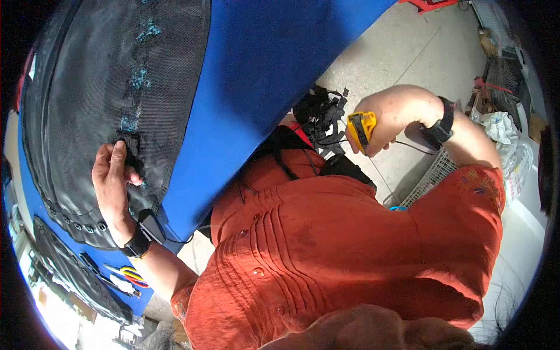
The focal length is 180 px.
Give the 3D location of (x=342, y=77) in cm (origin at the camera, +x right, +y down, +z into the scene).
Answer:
(37.7, -54.9, 90.3)

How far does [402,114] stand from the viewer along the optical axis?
7.09 inches

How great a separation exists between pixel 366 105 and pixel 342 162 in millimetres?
207

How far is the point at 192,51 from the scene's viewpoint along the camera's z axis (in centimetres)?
18.3

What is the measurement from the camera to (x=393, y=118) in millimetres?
188

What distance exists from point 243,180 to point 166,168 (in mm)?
145

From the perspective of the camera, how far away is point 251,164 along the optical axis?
34.9 cm

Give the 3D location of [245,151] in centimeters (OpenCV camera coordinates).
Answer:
(-5.0, -3.0, 27.2)

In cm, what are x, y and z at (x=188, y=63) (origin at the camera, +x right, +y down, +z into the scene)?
(-12.2, -14.5, 18.9)

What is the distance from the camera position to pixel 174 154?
235 millimetres

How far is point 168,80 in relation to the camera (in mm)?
192

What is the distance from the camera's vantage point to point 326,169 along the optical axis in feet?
1.216

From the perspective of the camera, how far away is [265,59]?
215 mm

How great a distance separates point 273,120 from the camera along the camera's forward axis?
26.0 centimetres

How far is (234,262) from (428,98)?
31.4cm
